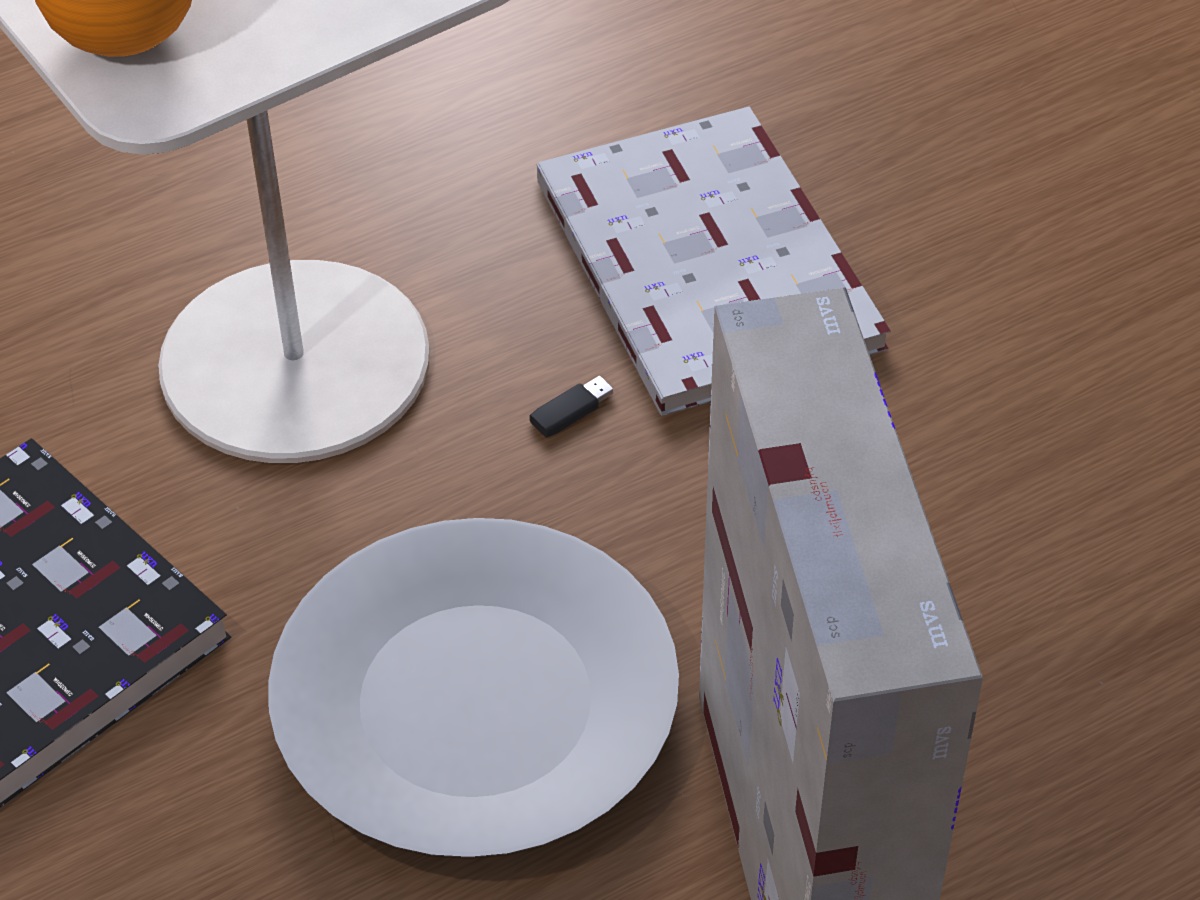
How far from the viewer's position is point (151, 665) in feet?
3.855

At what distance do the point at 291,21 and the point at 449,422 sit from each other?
0.295 meters

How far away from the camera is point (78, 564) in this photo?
121.6cm

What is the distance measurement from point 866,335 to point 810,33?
0.897ft

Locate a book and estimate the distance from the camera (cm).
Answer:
(693, 242), 136.7 cm

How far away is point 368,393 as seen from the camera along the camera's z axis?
1.305 m

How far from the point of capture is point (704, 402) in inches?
51.49

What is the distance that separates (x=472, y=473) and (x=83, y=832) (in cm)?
28.1

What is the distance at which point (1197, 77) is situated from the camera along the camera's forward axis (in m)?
1.478

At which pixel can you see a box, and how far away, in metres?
(826,618), 0.869 metres

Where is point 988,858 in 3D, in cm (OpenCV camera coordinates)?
(18.1, 19.0, 112.4)

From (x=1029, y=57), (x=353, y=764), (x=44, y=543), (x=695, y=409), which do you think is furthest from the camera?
(x=1029, y=57)

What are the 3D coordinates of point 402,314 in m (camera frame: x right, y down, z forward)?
(-0.110, -0.075, 1.343)

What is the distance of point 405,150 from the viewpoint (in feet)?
4.728

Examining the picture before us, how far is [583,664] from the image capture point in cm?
119.2

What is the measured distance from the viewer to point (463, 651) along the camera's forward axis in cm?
119.8

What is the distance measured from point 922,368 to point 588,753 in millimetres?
313

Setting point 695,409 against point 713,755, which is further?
point 695,409

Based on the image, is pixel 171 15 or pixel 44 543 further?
pixel 44 543
